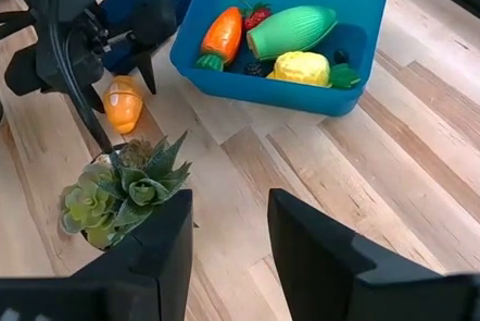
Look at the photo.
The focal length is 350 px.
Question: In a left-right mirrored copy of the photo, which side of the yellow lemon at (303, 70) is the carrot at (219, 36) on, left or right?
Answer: right

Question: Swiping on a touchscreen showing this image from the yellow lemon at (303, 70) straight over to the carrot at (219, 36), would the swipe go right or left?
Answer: left

